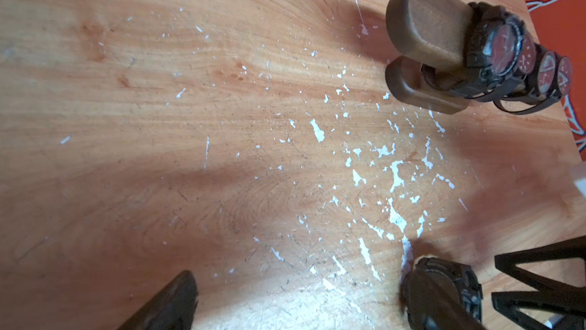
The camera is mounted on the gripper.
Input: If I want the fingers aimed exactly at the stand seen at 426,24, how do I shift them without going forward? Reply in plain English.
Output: Move 9.3 cm right and 9.0 cm up.
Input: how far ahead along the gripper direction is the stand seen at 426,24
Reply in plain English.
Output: About 12.9 cm.
